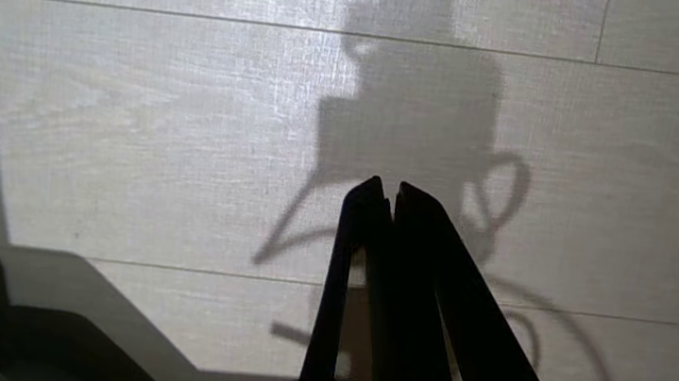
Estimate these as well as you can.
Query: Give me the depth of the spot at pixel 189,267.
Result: The depth is 0.490 m.
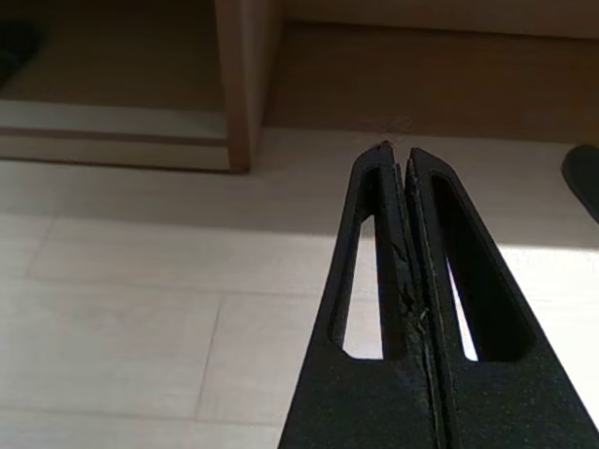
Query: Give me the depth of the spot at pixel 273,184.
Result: The depth is 1.084 m.
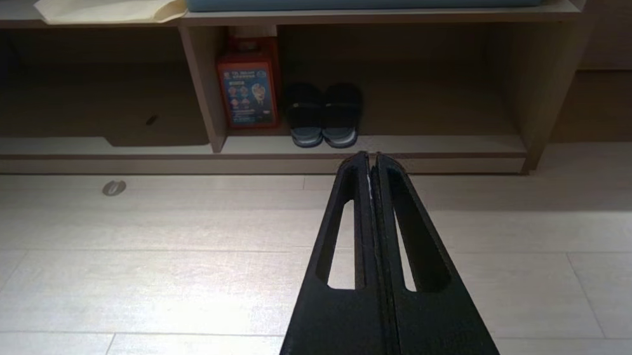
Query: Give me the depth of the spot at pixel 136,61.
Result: The depth is 1.446 m.
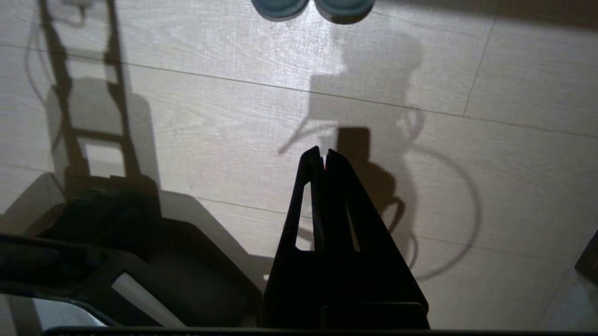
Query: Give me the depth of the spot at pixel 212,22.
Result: The depth is 0.402 m.
